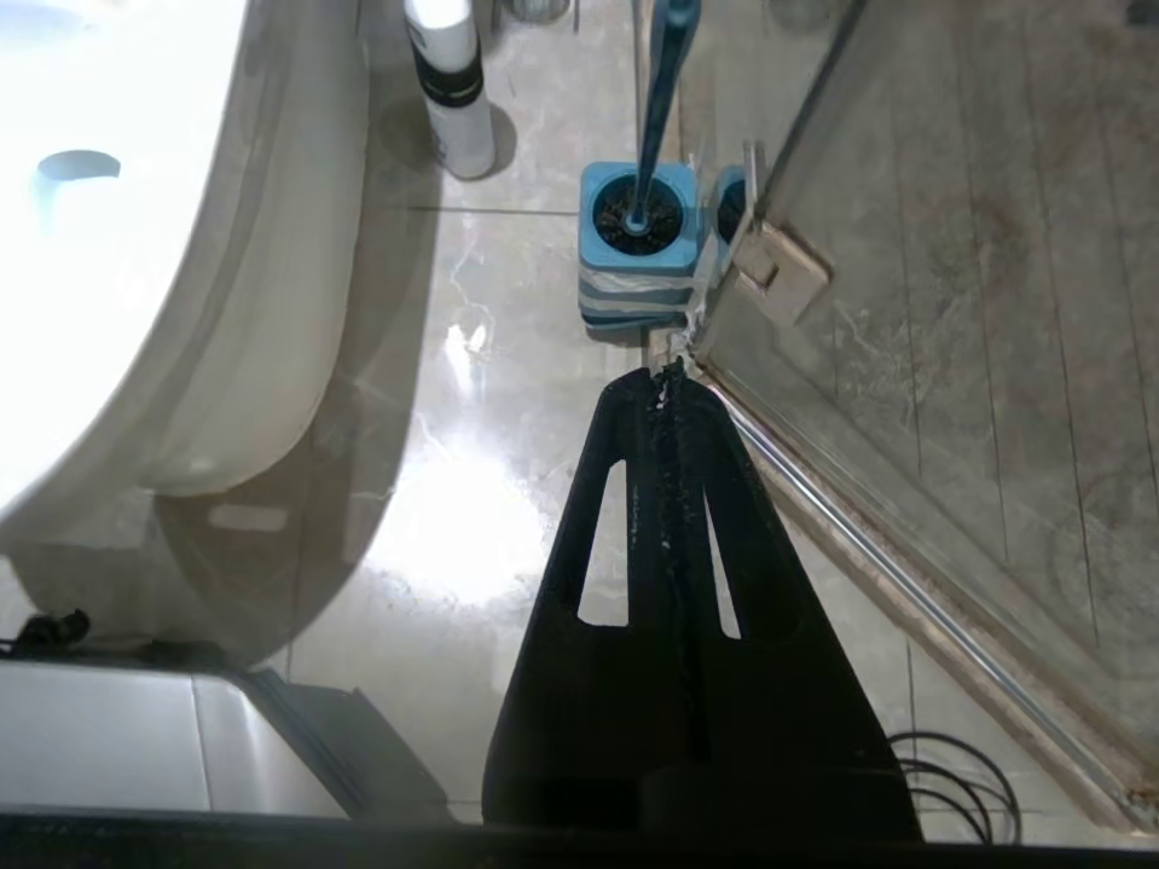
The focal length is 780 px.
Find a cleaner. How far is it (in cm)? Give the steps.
Position in the image: (451, 42)
Opposite edges: (423, 92), (482, 79)
Size in the image = sqrt((482 - 423)^2 + (92 - 79)^2) = 60 px
Physical size: about 5.6 cm
Depth = focal length * physical size / size in the image = 780 * 5.6 / 60 = 72.8 cm
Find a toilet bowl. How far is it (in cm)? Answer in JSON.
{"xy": [86, 154], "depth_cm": 63.1}
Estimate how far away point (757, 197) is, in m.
0.493
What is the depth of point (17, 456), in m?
0.378
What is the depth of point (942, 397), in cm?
51.2
